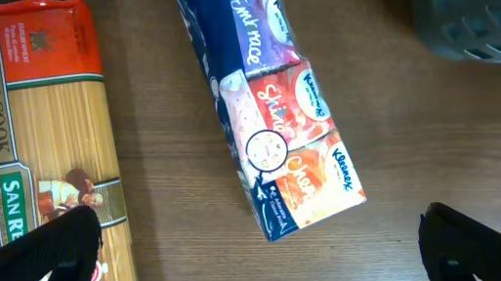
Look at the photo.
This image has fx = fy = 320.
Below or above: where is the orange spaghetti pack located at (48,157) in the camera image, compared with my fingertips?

Above

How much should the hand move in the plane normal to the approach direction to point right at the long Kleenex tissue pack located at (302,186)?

Right 2.3 cm, down 6.2 cm

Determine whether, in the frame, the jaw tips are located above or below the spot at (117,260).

Above

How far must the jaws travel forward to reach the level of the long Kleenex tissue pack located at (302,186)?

Roughly 9.2 cm

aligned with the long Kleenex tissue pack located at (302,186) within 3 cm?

No

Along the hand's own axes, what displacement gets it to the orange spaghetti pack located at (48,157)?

Left 14.7 cm, down 4.9 cm, forward 10.6 cm

